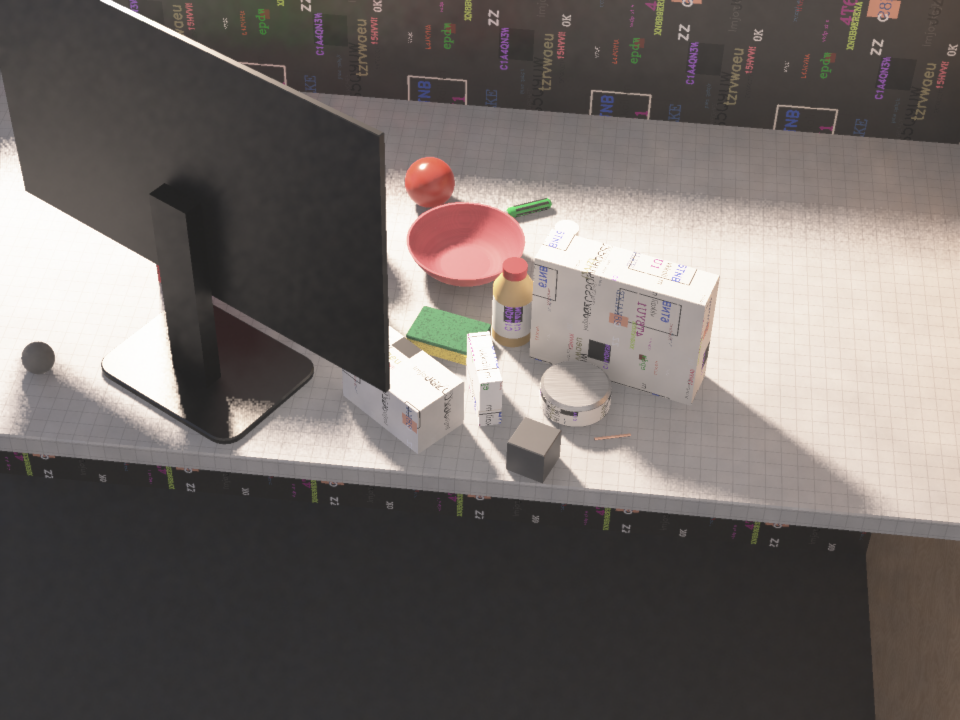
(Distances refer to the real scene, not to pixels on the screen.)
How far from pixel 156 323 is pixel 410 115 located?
540 mm

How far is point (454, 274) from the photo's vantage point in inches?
90.70

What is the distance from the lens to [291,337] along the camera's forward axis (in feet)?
6.600

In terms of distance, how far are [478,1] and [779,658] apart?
123.3 cm

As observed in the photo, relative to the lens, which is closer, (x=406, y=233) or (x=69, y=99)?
(x=69, y=99)

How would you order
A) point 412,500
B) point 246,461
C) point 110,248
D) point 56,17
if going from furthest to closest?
point 412,500
point 110,248
point 246,461
point 56,17

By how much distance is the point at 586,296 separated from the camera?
209.6 centimetres

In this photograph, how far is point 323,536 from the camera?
316.2cm

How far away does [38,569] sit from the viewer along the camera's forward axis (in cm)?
309.8

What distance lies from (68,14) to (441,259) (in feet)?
2.004

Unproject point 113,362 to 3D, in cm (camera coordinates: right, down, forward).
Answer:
(-44.3, 0.3, 216.9)

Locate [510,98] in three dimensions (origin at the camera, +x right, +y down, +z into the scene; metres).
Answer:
(0.043, -0.372, 2.555)

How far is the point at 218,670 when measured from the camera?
295.4 centimetres

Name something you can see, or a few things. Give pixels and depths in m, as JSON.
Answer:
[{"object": "box", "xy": [484, 378], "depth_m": 2.073}]

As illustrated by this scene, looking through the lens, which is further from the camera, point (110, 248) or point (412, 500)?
point (412, 500)

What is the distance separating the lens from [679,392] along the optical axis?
7.023 ft

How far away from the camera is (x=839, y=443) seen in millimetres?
2109

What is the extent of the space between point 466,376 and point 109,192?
0.475 meters
